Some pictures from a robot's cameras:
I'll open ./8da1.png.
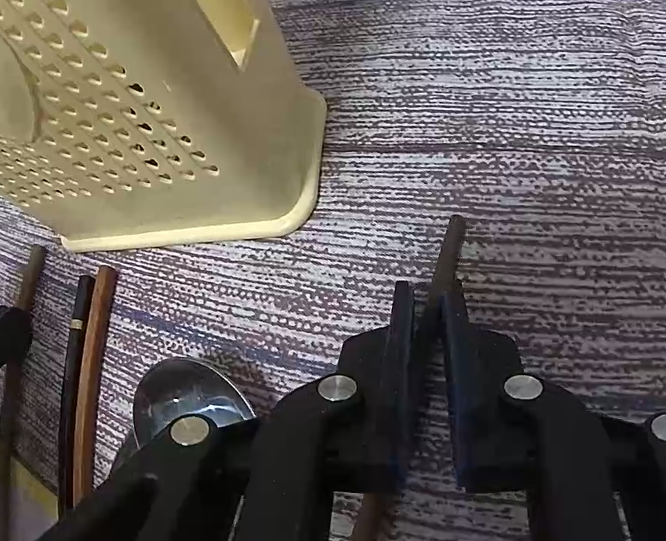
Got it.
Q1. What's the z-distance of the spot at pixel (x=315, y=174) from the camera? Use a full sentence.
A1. From the viewpoint of this photo, the spot at pixel (x=315, y=174) is 15.9 cm away.

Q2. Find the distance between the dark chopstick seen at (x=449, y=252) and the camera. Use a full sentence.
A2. From the lens, the dark chopstick seen at (x=449, y=252) is about 13.4 cm away.

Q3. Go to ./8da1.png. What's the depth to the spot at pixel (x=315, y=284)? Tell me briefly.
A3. The spot at pixel (x=315, y=284) sits 14.7 cm from the camera.

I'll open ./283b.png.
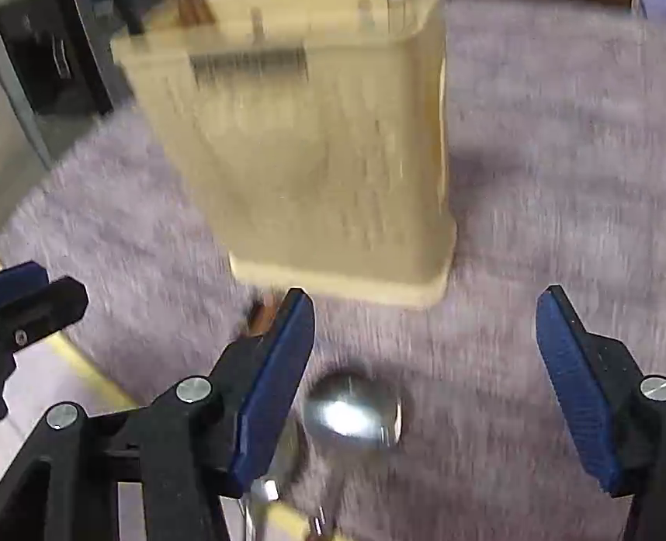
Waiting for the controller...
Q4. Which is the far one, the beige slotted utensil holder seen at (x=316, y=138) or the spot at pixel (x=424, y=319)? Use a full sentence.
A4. Checking the beige slotted utensil holder seen at (x=316, y=138) against the spot at pixel (x=424, y=319), the farther from the camera turns out to be the spot at pixel (x=424, y=319).

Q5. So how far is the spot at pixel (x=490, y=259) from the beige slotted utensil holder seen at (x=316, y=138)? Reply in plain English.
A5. Straight-line distance, the spot at pixel (x=490, y=259) to the beige slotted utensil holder seen at (x=316, y=138): 13.0 cm.

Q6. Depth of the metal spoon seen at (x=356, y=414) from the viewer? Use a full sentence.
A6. The metal spoon seen at (x=356, y=414) sits 20.1 cm from the camera.

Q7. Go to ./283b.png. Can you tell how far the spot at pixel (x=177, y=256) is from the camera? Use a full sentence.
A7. The scene depth at the spot at pixel (x=177, y=256) is 31.9 cm.

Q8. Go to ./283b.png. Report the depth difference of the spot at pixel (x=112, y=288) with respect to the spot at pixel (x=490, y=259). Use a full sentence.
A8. The difference in camera distance, the spot at pixel (x=112, y=288) minus the spot at pixel (x=490, y=259), is 5.7 cm.

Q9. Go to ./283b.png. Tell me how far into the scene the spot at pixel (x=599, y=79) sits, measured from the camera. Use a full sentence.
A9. The scene depth at the spot at pixel (x=599, y=79) is 33.8 cm.

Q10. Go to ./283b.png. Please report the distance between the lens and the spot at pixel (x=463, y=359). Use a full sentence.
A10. The estimated depth of the spot at pixel (x=463, y=359) from the camera is 22.4 cm.

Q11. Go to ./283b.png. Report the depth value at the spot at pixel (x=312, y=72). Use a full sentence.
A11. The spot at pixel (x=312, y=72) has a depth from the camera of 15.5 cm.

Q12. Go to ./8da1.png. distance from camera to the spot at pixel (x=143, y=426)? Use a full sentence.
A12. From where the picture was taken, the spot at pixel (x=143, y=426) is about 13.4 cm away.

